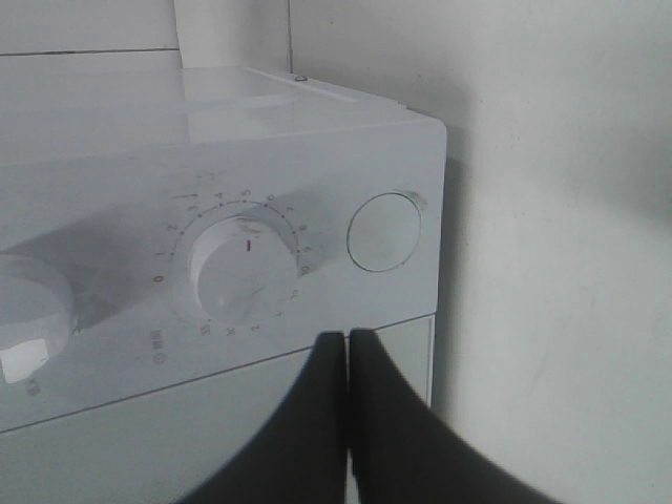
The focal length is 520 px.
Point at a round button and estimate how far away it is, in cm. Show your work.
Position in the image: (383, 233)
Edge pixels: (384, 194), (384, 270)
Span in the image = 270 - 194 = 76 px
True span ≈ 3.3 cm
Distance = focal length * true span / span in the image = 520 * 3.3 / 76 = 22.6 cm
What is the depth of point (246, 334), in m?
0.209
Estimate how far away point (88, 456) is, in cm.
20.1
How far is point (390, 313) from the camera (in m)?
0.234
